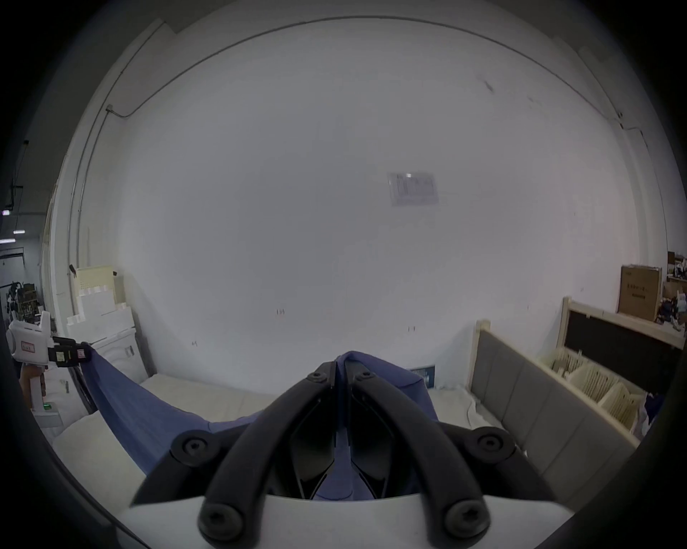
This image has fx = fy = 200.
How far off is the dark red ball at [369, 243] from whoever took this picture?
I can't answer that: there isn't a dark red ball in the photo.

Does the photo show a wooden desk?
no

Is point [199, 123] more distant from the camera than 60 centimetres?
yes

Range to point [267, 266]?
91.6 centimetres from the camera.

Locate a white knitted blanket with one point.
I can't see the white knitted blanket here.

Tell me how far into the scene the wall at [334, 186] sits, measured from the camera.
I'd say 86.6 centimetres.

